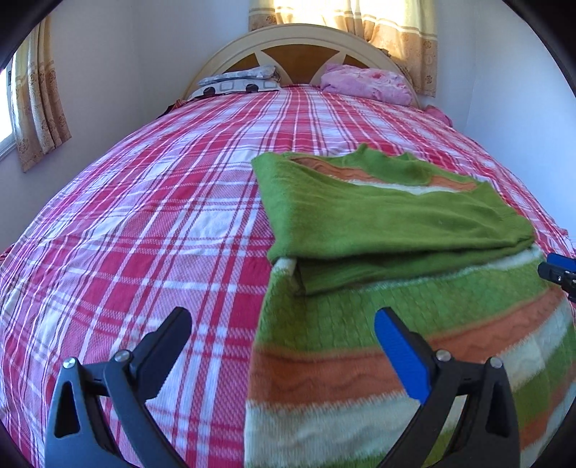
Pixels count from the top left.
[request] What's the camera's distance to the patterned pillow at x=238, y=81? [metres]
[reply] 1.065m from the camera.
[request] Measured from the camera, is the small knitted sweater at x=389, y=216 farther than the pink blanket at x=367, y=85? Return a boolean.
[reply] False
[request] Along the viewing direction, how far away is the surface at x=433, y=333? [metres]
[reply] Its depth is about 0.115m.
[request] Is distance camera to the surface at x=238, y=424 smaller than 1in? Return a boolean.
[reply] False
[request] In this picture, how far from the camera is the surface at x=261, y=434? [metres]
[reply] Roughly 0.086m.
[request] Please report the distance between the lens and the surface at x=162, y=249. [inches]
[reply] Around 7.6in.
